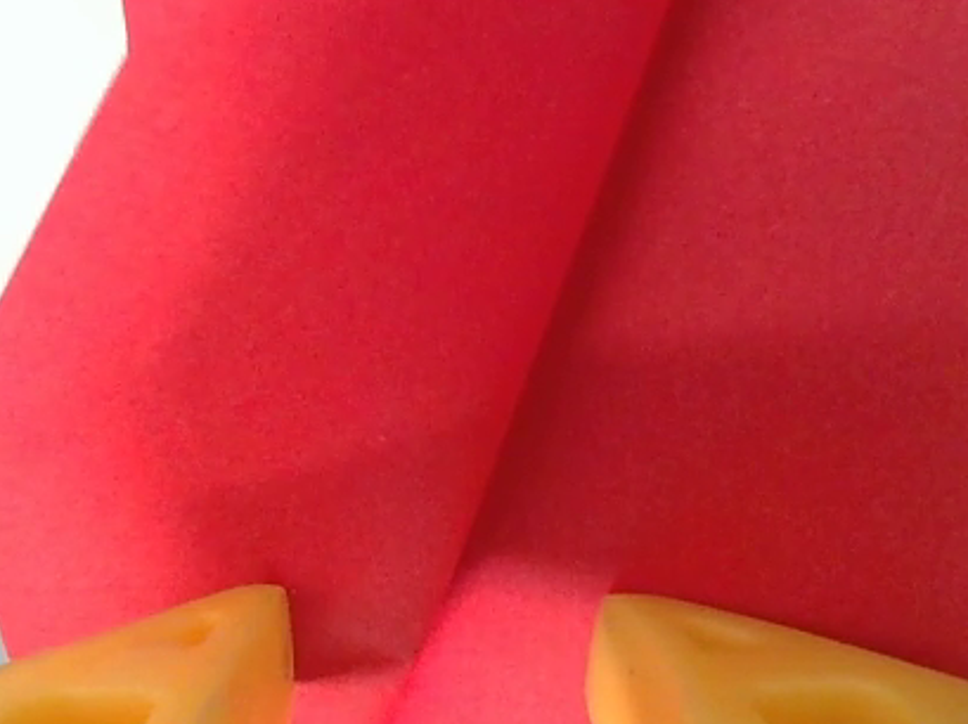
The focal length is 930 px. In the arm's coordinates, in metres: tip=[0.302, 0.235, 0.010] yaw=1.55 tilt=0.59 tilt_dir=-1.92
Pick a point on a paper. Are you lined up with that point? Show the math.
Paper: at (689, 126)
Going straight down, the gripper lands at: (464, 623)
Offset right in the image ~ 0.020 m
Offset up in the image ~ 0.050 m
Image right, in the arm's axes = (cos(yaw), sin(yaw)) = (cos(1.55), sin(1.55)) = (0.021, 1.000)
Image up, in the arm's axes = (-sin(yaw), cos(yaw)) = (-1.000, 0.021)
Move = offset right * image right + offset up * image up = 0.020 * (0.021, 1.000) + 0.050 * (-1.000, 0.021) = (-0.050, 0.021) m
Goal = tip + move = (0.302, 0.235) + (-0.050, 0.021) = (0.252, 0.256) m
Distance to move = sqrt((-0.050)**2 + 0.021**2) = 0.054 m
Lined up (within 0.02 m)? 0.054 >= 0.02, so no
